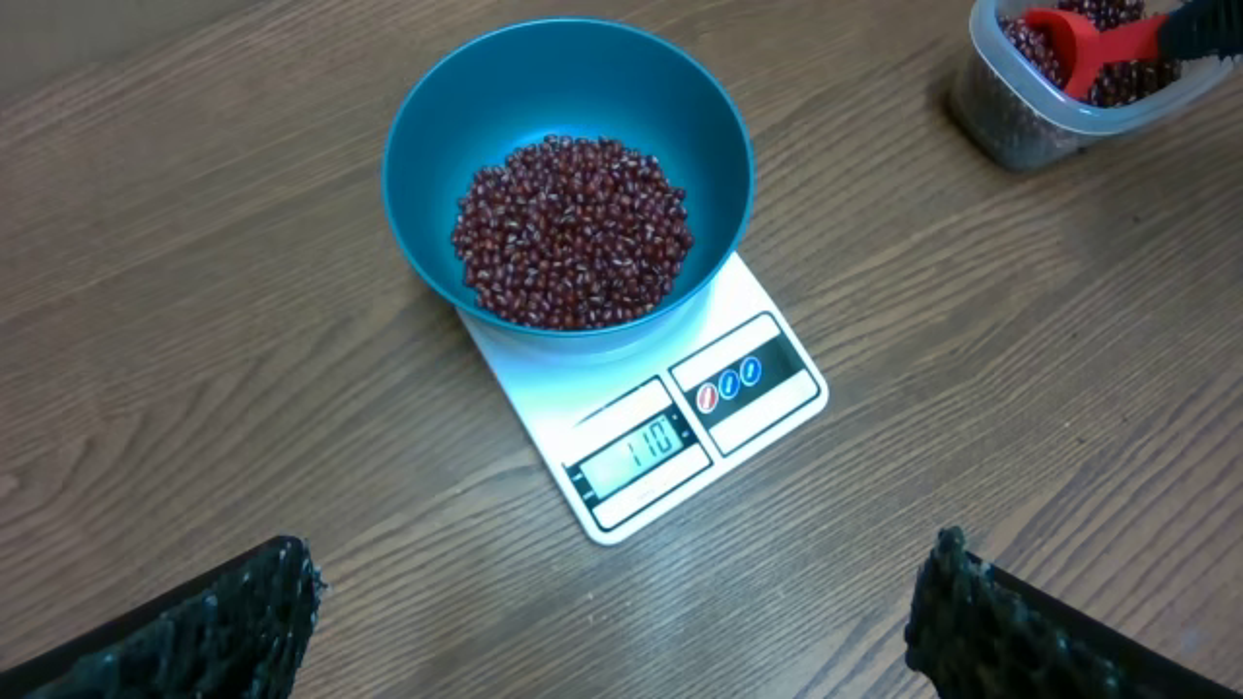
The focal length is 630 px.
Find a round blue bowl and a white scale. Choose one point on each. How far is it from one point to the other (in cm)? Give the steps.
Round blue bowl: at (571, 76), depth ≈ 33.5 cm
White scale: at (653, 406), depth ≈ 33.4 cm
Offset across the image ≈ 18.0 cm
Depth offset = 33.5 - 33.4 = 0.1 cm
Total distance = √(offset across the image² + depth offset²) = √(18.0² + 0.1²) = 18.0 cm
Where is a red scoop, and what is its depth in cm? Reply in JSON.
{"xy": [1090, 49], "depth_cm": 35.7}
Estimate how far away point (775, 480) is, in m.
0.343
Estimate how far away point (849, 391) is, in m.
0.362
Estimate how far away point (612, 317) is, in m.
0.314
